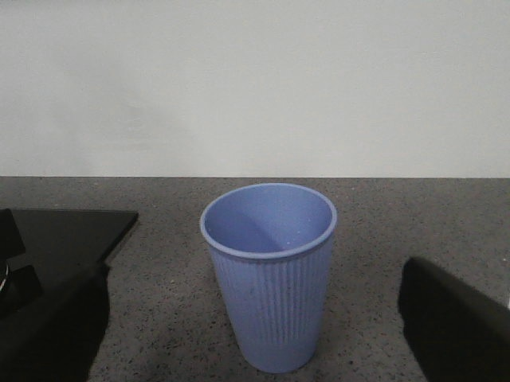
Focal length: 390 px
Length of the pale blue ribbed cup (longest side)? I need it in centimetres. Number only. 11.8
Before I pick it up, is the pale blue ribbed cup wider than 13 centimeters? nope
